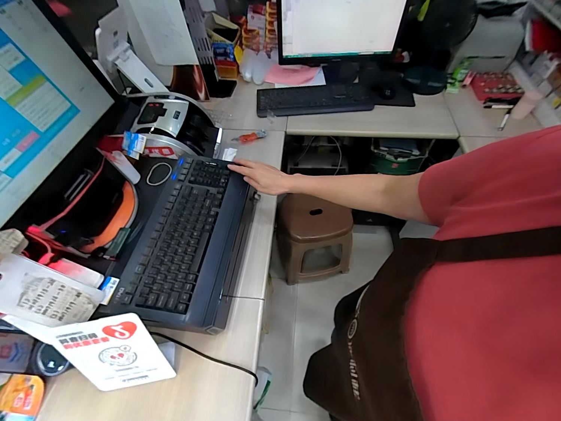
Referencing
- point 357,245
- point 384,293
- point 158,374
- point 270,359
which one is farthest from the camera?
point 357,245

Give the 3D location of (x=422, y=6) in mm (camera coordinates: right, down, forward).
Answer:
(556, -797, 1006)

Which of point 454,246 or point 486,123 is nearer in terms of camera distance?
point 454,246

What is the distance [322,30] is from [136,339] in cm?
121.1

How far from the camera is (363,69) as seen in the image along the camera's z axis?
3.504 ft

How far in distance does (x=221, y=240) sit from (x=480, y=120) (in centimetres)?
98.2

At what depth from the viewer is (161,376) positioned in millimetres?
518

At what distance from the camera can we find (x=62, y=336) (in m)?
0.416

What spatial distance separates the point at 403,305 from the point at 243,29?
1350 millimetres

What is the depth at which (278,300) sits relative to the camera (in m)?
1.416

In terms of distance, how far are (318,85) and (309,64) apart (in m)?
0.110

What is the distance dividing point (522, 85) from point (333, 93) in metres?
0.681

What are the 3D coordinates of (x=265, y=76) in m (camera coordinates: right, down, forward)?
(-0.065, -0.588, 1.133)

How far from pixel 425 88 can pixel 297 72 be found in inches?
20.79

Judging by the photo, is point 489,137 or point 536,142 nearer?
point 536,142

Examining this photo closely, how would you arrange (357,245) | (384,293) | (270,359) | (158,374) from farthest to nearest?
(357,245)
(270,359)
(158,374)
(384,293)

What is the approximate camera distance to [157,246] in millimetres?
534

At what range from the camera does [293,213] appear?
118.9 centimetres

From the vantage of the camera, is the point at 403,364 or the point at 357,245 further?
the point at 357,245

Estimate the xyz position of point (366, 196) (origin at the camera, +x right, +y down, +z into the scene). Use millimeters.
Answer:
(166, -26, 499)

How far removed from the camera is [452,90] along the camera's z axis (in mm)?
1007

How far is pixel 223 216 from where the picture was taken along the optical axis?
67.1 centimetres

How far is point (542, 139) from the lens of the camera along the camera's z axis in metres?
0.222
